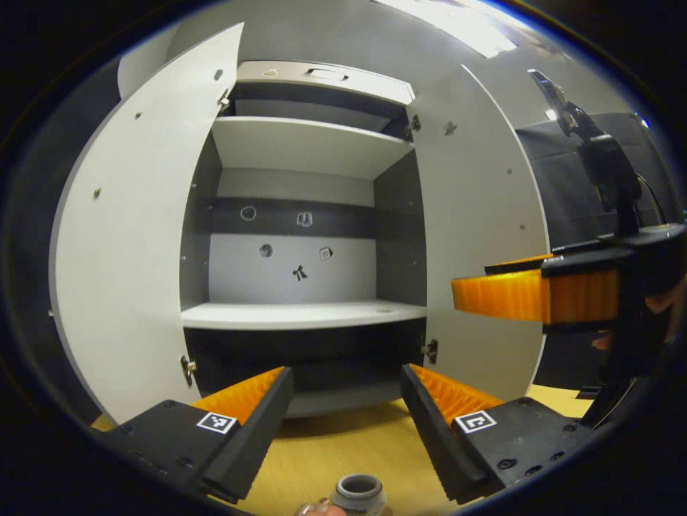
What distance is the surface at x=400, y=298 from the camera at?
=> Its depth is about 57.0 centimetres.
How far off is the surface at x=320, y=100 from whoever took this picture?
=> Estimated at 49.8 centimetres.
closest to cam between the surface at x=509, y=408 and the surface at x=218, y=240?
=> Closer: the surface at x=509, y=408
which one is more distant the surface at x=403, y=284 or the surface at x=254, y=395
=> I think the surface at x=403, y=284.
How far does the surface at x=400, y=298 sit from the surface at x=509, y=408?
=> 51.9 centimetres or so.
